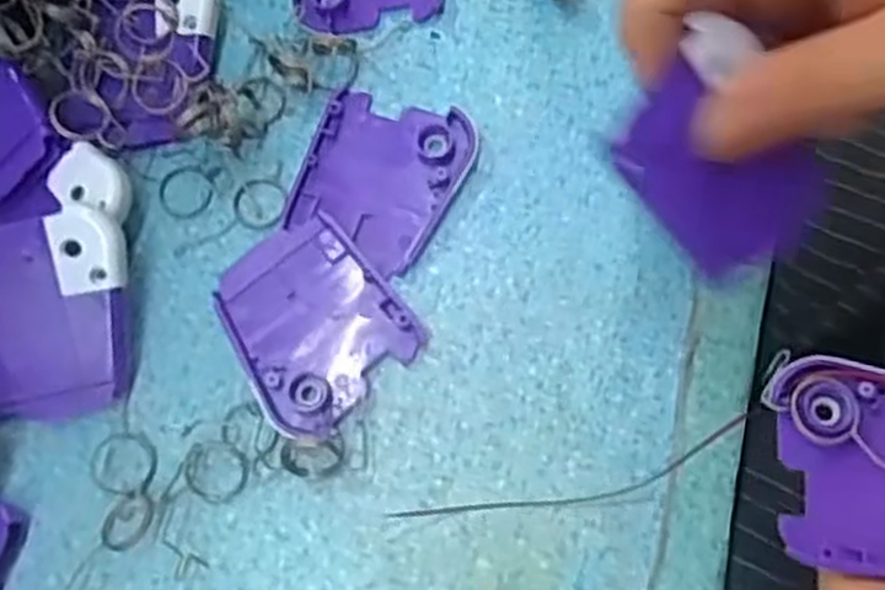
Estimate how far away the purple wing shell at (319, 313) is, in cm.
29.4
